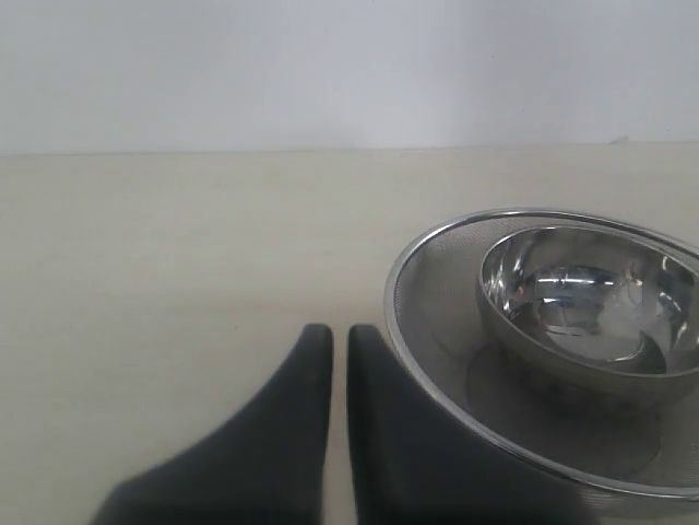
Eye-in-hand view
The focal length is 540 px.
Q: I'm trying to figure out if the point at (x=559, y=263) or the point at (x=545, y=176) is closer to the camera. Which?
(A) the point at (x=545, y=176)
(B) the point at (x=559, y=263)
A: (B)
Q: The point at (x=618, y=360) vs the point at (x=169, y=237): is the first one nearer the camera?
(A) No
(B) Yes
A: (B)
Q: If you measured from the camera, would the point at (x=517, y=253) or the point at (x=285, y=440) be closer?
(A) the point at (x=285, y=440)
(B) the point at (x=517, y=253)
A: (A)
